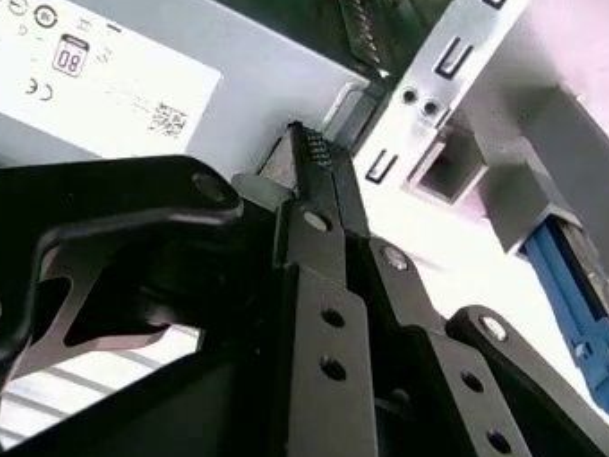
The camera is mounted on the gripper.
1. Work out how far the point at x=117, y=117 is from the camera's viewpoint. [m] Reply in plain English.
It's about 0.215 meters away.
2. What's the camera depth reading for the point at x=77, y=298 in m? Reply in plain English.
I'd say 0.097 meters.
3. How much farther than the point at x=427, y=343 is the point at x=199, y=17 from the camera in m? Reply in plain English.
The gap is 0.098 meters.
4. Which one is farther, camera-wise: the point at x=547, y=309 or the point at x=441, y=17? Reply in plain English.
the point at x=547, y=309
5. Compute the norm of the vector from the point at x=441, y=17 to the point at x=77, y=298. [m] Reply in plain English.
I'd say 0.133 meters.
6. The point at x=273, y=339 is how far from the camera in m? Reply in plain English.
It's 0.089 meters away.
